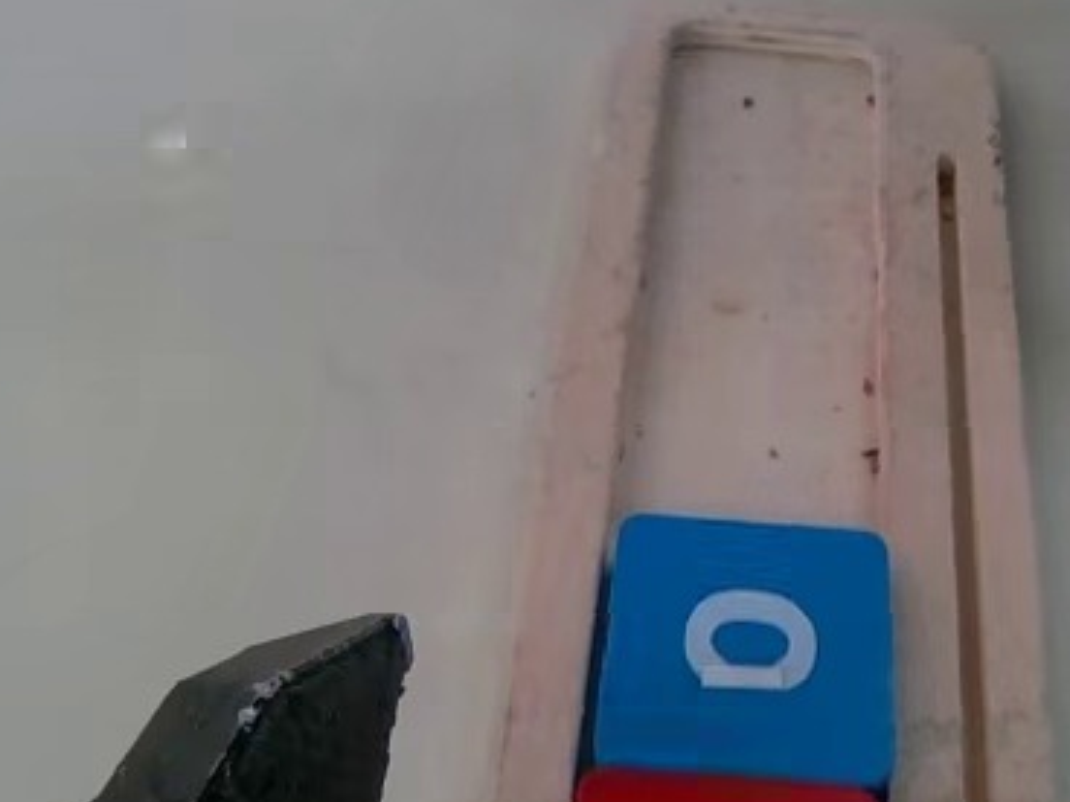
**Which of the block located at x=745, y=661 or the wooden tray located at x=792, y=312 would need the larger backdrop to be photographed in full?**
the wooden tray

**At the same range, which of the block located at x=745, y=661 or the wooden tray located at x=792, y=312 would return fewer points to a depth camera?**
the block

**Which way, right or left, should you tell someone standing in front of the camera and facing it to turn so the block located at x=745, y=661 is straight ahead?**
left

